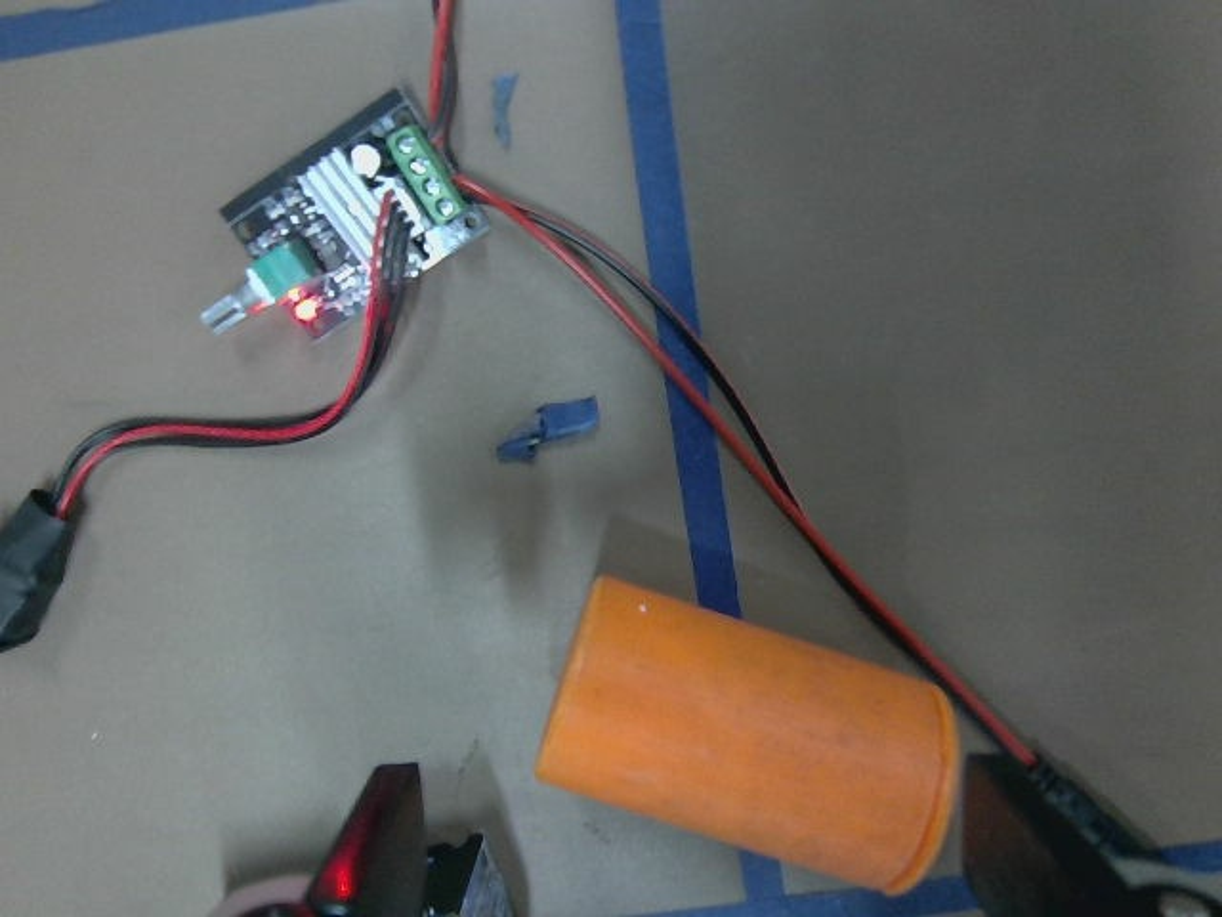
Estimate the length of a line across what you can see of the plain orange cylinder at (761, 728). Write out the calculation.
Real size ≈ 4.4 cm
Endpoints: (725, 840), (791, 639)
Size in the image = √((791 - 725)² + (840 - 639)²) = 212 px
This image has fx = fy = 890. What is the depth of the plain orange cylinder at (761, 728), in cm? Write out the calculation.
Depth = focal length × real size / size in the image = 890 × 4.4 / 212 = 18.5 cm
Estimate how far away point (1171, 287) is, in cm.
20.3
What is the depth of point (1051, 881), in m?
0.12
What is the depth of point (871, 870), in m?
0.18
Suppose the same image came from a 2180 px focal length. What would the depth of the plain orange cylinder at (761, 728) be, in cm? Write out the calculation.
Depth = focal length × real size / size in the image = 2180 × 4.4 / 212 = 45.2 cm
